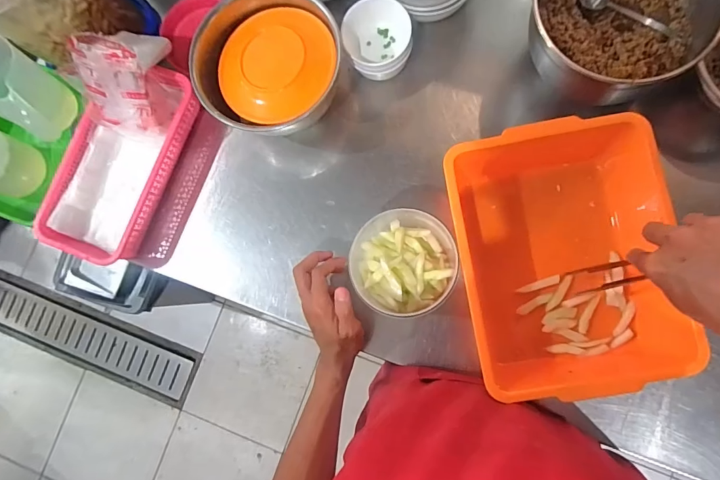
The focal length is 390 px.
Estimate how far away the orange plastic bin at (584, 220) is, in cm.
48.3
